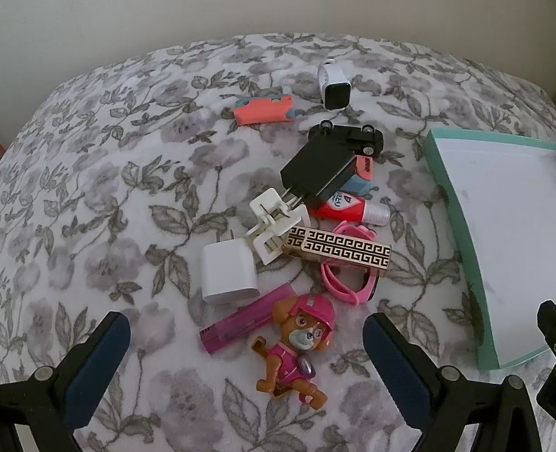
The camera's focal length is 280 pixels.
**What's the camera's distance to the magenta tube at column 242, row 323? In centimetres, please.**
19.2cm

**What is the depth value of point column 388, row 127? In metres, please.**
0.283m

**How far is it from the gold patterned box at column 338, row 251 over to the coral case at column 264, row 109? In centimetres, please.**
18.6cm

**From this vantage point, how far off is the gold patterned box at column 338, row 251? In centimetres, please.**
19.1cm

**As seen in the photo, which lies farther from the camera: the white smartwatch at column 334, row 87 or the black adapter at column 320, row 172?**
the white smartwatch

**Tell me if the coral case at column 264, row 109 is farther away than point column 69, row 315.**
yes

